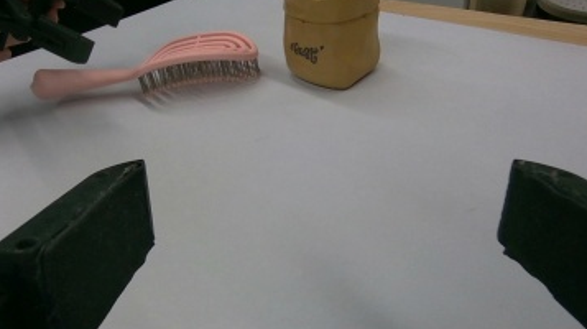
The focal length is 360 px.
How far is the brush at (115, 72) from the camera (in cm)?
34.6
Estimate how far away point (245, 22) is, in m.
0.477
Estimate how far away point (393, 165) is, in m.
0.223
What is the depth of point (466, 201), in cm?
19.3
